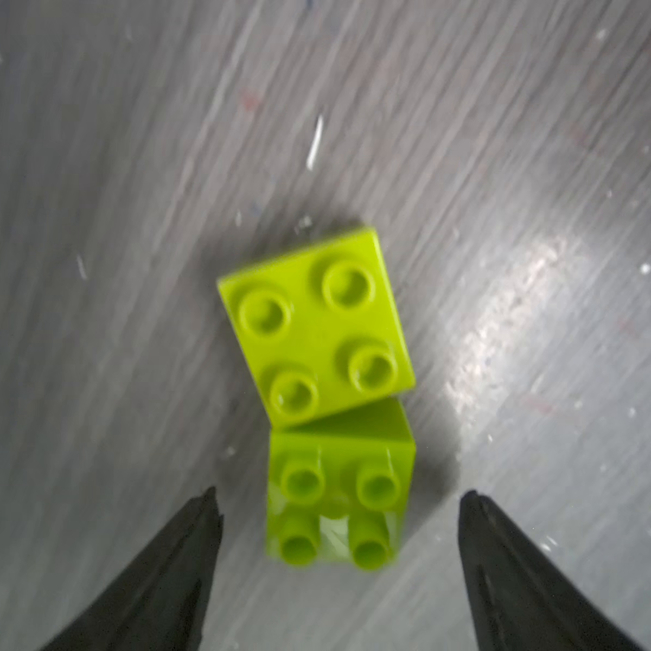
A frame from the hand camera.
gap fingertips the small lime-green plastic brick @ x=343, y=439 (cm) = 3.2
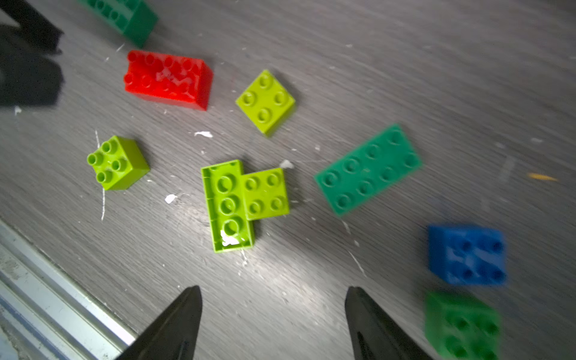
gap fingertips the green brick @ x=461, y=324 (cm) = 12.3
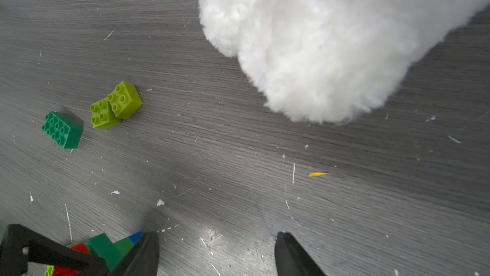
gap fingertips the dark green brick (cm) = 32.4
